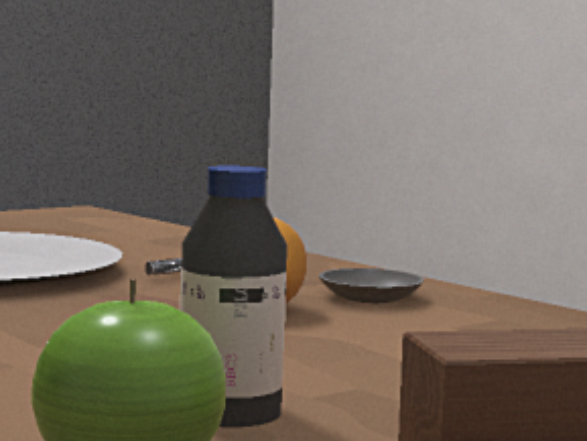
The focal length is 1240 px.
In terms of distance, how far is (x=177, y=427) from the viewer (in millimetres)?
507

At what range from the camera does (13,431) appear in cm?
60.1

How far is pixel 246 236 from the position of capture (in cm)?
61.1

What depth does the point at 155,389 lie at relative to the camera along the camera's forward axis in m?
0.501

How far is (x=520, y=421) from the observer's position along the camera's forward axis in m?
0.515

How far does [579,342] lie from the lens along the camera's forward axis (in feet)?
1.793

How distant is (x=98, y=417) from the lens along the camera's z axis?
0.499 meters

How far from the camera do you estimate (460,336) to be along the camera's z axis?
551mm
